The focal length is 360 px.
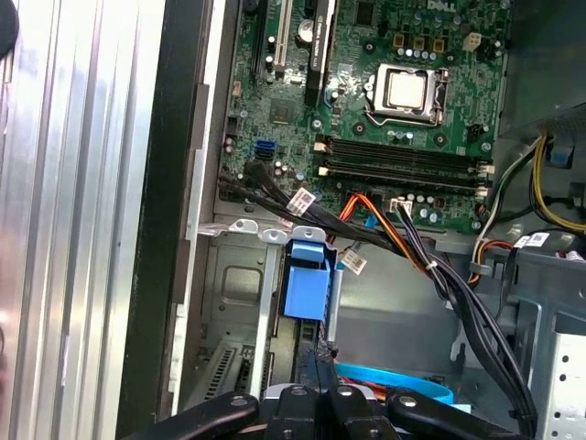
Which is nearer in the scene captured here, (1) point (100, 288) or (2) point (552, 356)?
(2) point (552, 356)

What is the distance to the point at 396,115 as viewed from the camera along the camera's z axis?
1.065 ft

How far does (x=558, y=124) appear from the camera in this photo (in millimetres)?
286

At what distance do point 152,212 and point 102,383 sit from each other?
26.7 cm

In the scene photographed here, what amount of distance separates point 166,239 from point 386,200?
20.8cm

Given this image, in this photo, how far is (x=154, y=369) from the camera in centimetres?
17.2

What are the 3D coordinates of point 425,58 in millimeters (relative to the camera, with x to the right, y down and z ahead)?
(119, -149, 324)

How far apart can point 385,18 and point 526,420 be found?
1.082ft

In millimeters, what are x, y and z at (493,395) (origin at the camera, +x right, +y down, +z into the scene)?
(165, 141, 295)

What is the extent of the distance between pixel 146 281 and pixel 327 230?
14.1cm

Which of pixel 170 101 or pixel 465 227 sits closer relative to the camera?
pixel 170 101

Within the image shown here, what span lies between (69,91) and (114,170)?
0.086 meters

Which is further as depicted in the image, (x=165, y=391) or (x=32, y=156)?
(x=32, y=156)

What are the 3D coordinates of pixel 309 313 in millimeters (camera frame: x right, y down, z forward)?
(8, 47, 190)

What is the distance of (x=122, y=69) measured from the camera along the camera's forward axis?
33.9 cm

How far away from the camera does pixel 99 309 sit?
0.343 m

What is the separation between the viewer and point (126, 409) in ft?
0.563

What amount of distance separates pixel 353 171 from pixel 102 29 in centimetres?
27.2

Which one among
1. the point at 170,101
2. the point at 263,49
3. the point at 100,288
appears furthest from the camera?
the point at 100,288

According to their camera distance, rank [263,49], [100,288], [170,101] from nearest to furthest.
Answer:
1. [170,101]
2. [263,49]
3. [100,288]

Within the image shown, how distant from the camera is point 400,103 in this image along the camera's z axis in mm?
324

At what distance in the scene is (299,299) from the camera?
0.623 feet

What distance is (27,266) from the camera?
1.119ft
